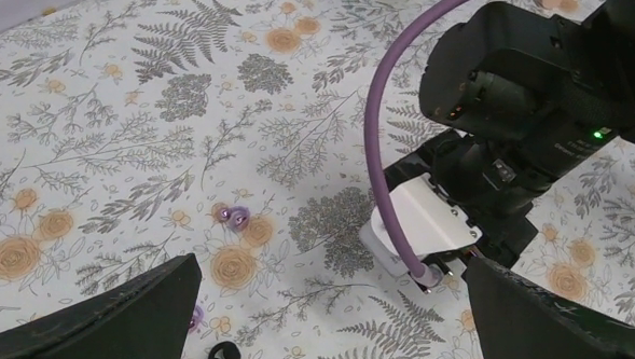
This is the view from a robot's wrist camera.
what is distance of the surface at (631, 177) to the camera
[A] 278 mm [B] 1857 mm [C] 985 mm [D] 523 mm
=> [D] 523 mm
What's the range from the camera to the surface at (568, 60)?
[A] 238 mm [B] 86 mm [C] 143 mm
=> [A] 238 mm
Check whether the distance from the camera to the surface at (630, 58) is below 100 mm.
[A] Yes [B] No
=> [B] No
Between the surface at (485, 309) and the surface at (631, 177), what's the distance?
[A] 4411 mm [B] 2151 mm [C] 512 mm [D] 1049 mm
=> [C] 512 mm
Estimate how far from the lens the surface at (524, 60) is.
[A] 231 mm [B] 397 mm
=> [A] 231 mm
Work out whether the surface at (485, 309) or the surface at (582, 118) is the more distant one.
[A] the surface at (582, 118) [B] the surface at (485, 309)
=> [A] the surface at (582, 118)
